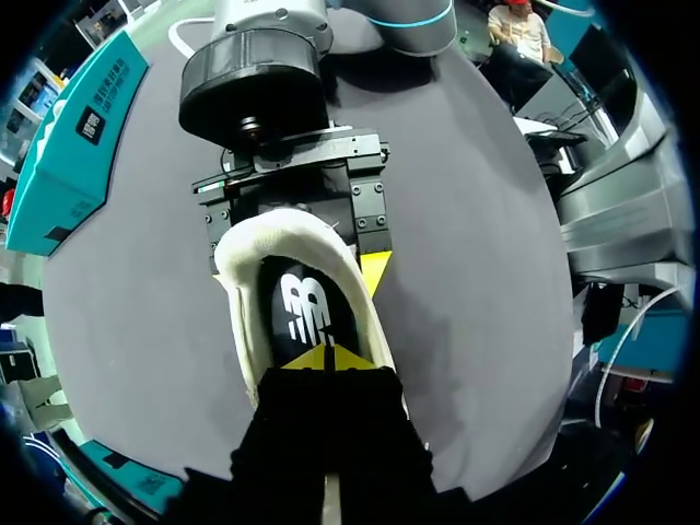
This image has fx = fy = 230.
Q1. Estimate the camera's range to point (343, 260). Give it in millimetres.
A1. 98 mm

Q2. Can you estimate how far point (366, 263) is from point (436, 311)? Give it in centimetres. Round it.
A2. 10 cm

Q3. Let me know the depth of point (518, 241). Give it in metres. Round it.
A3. 0.20 m

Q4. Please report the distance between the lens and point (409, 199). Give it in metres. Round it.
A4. 0.20 m

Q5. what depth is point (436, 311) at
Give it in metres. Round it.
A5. 0.19 m

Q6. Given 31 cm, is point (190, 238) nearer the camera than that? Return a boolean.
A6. true

